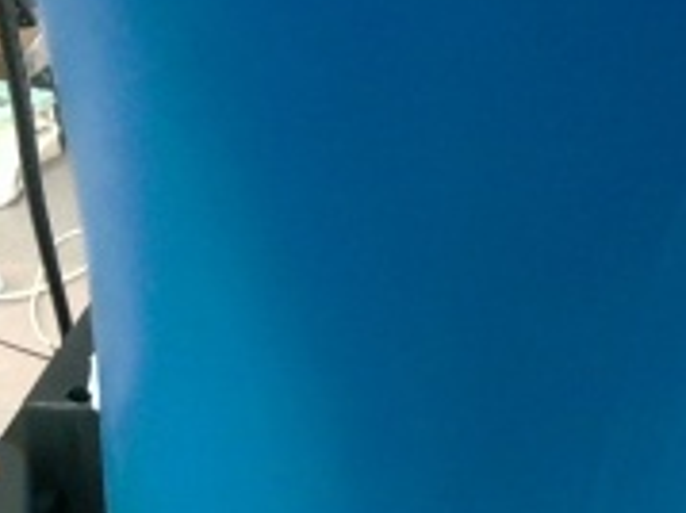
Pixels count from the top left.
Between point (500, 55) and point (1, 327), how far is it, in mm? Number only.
1842
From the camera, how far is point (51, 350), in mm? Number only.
1648
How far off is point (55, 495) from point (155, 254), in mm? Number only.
42
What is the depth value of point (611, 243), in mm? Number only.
43
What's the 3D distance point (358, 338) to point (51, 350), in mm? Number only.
1718
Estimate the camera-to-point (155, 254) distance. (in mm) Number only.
49
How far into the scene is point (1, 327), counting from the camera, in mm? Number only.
1722
